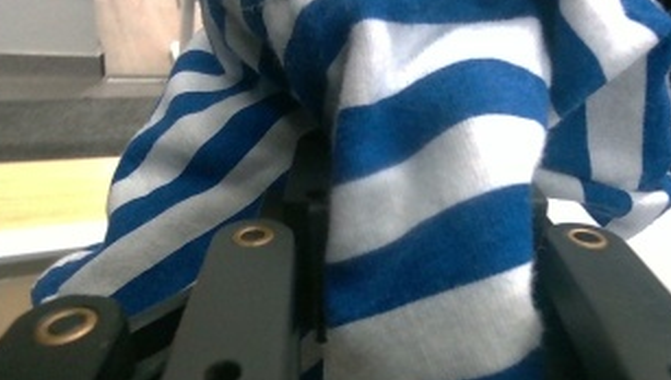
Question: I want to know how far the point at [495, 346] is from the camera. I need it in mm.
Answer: 69 millimeters

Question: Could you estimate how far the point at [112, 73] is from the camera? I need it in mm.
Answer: 1580 millimeters

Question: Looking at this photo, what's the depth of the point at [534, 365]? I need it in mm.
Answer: 69 millimeters

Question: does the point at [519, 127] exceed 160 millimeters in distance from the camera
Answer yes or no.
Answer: no

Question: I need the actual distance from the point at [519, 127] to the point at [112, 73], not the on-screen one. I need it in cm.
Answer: 171.7 centimeters

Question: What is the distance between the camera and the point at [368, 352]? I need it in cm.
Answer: 7.4 centimeters

